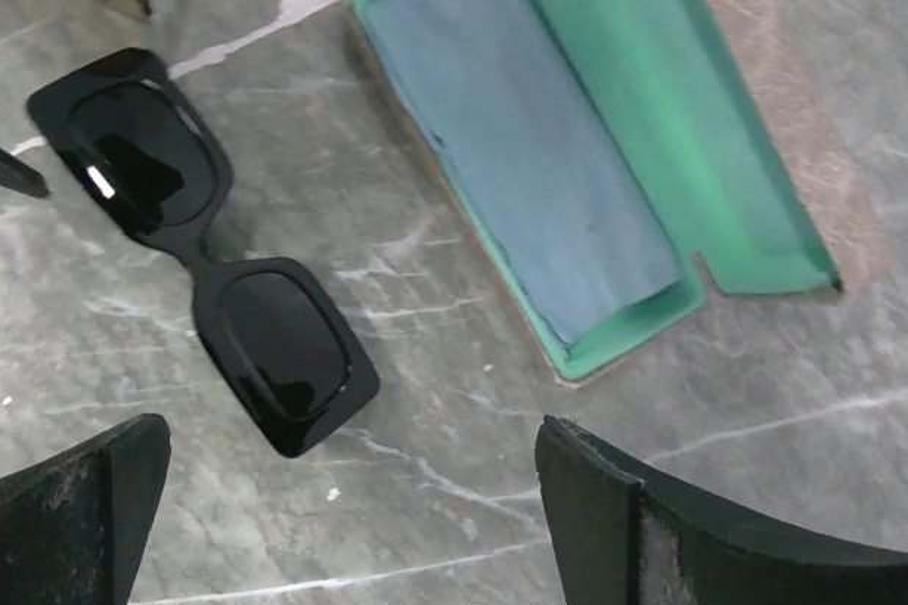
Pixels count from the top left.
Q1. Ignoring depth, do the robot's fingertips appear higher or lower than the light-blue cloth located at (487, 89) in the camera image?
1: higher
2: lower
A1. 2: lower

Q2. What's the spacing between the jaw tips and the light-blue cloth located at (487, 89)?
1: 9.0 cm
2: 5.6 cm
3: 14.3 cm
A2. 3: 14.3 cm

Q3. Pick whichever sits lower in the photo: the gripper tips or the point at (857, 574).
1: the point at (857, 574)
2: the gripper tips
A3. 1: the point at (857, 574)

